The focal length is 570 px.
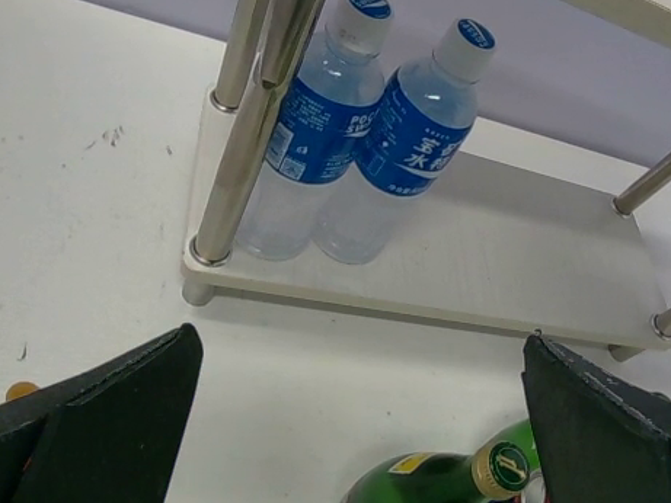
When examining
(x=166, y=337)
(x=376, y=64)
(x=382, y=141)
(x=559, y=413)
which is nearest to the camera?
(x=559, y=413)

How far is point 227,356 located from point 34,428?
378 mm

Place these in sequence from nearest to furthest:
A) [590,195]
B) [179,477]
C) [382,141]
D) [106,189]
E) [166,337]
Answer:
1. [166,337]
2. [382,141]
3. [179,477]
4. [106,189]
5. [590,195]

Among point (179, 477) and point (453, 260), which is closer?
point (179, 477)

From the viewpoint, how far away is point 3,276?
435 millimetres

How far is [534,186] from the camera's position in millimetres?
615

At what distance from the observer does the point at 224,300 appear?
486 mm

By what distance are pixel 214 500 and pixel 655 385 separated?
1.630ft

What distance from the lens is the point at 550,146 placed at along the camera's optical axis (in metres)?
0.79

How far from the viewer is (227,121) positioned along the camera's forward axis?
51.8cm

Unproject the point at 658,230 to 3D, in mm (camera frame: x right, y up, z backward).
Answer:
(461, 31, -777)

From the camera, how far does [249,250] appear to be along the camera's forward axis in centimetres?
43.7

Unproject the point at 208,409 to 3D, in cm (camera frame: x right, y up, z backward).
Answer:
(-9.5, -11.9, -43.1)

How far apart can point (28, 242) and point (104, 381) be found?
39.7 cm

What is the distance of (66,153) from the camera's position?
1.673 feet

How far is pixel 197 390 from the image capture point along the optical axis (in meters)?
0.44

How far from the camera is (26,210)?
1.541 ft

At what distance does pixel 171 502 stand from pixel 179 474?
0.062 ft

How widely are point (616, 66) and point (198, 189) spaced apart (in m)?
0.56

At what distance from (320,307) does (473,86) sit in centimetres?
24.3

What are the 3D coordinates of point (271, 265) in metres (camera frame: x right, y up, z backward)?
(-0.048, -0.011, -0.443)

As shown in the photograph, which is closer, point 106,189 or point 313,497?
point 313,497

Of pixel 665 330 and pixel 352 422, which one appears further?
pixel 665 330
